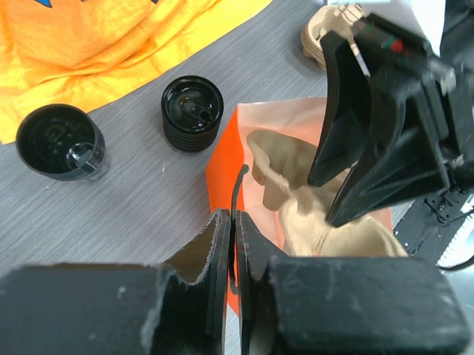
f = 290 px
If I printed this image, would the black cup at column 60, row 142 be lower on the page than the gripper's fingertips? No.
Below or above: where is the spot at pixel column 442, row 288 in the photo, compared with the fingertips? In the photo, the spot at pixel column 442, row 288 is below the fingertips.
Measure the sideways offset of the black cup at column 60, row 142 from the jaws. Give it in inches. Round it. I'd say 10in left.
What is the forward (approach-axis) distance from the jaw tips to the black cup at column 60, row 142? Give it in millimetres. 218mm in the pointing direction.
